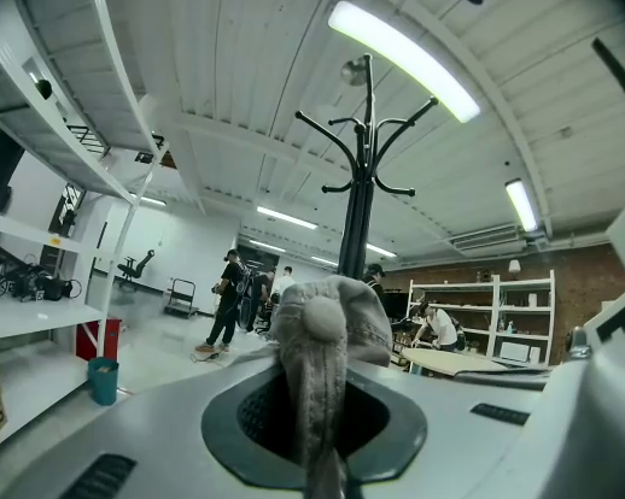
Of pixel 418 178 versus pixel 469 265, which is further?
pixel 469 265

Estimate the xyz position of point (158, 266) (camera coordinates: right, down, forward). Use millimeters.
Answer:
(-3613, 334, 3438)

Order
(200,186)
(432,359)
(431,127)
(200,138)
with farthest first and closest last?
(200,186) > (200,138) > (431,127) > (432,359)

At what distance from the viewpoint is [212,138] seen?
6.998ft

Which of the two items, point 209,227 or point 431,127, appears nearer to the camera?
point 431,127

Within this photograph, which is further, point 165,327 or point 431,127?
point 165,327

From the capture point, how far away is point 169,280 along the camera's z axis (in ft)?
11.13

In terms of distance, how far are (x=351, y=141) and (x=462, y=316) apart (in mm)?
3579

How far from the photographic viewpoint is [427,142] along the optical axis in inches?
64.77

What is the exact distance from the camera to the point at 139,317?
85.69 inches

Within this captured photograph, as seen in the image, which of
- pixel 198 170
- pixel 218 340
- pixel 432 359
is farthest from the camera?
pixel 198 170

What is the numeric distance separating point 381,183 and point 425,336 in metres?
4.16

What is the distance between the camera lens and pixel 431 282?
146.85 inches

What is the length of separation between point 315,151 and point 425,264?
3.62 m

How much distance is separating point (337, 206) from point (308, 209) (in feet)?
2.06

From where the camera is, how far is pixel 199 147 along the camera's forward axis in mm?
2323

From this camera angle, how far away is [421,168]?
201.2 cm

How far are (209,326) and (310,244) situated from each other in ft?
10.19

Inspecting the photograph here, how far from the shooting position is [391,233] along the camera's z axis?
3797mm

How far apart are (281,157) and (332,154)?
635 mm

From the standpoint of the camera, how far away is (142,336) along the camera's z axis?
5.408ft

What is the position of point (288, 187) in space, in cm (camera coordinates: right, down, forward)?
(-39.7, -107.7, 305.3)

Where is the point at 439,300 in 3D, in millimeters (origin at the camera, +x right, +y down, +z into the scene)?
(2754, 1043, 3373)
